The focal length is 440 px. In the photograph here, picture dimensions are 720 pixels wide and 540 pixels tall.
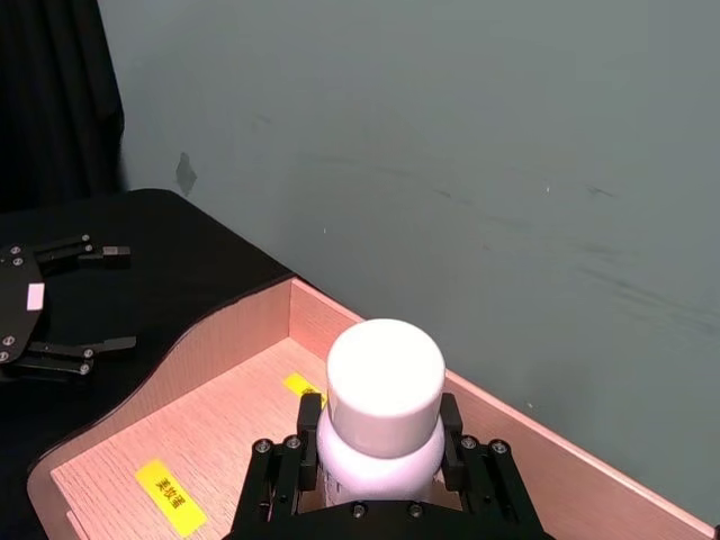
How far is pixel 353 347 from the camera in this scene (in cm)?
12.9

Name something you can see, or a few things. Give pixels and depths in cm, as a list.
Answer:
- cap (386, 371): 12.1 cm

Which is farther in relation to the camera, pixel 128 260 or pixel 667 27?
pixel 128 260

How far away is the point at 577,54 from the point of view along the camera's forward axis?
11.62 inches

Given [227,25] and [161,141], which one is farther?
[161,141]

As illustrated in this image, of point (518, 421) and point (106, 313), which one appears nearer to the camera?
point (518, 421)

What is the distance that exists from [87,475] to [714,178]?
0.400 metres

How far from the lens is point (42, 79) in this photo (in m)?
0.759

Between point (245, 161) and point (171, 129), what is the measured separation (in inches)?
8.28

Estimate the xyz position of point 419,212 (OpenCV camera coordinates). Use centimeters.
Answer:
(6.0, -5.6, 43.1)

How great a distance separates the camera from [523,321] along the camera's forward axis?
38.8 centimetres

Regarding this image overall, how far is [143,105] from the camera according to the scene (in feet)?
2.529

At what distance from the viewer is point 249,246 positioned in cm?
64.5

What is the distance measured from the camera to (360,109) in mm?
440

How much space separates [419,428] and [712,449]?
321 millimetres

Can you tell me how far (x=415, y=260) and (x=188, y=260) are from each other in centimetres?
32.0

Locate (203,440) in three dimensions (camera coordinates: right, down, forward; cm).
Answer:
(-9.2, 10.1, 26.2)

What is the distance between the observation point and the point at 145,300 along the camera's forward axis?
510 mm
